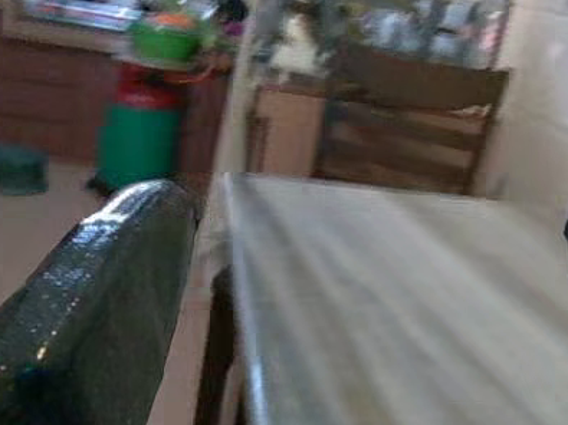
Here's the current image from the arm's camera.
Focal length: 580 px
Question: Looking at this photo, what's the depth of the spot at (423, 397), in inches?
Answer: Estimated at 12.3 inches.

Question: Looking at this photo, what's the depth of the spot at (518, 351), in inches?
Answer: Estimated at 14.5 inches.

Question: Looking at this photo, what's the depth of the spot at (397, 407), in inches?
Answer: Estimated at 11.8 inches.

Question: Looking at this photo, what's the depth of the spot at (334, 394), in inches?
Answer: Estimated at 11.9 inches.

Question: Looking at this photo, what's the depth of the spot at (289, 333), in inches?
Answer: Estimated at 13.7 inches.

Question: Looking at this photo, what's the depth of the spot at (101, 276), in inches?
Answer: Estimated at 2.7 inches.

